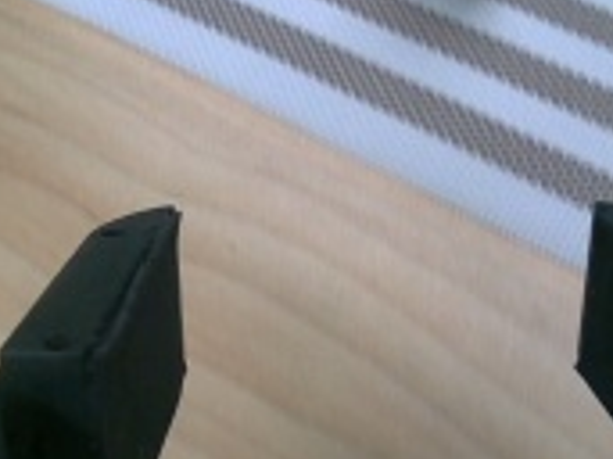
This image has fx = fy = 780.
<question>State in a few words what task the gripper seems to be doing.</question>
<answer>Unclear; the open gripper is over a table</answer>
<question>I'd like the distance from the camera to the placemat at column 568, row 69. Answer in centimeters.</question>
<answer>about 19.1 centimetres</answer>
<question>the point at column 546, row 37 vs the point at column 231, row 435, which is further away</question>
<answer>the point at column 546, row 37</answer>
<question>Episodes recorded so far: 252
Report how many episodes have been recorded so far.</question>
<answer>252 episodes</answer>
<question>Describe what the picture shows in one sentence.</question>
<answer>Two dark gripper fingers are spread apart above a light wooden surface, with a white and grey-brown striped woven mat at the top.</answer>
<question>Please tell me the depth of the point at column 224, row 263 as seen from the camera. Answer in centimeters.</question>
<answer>about 17.4 centimetres</answer>
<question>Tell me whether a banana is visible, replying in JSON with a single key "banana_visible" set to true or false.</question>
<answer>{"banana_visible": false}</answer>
